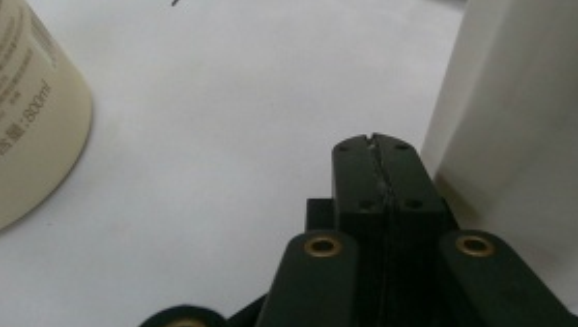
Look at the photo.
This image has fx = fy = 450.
Point <469, 241> is at a depth of 7.0 centimetres.
distance from point <349, 69> to point <206, 58> is roughly 5.3 centimetres
Of the pair point <44, 313> and point <373, 191>, the one farther out is point <44, 313>.
In camera coordinates, point <199, 150> has a depth of 14.8 centimetres.
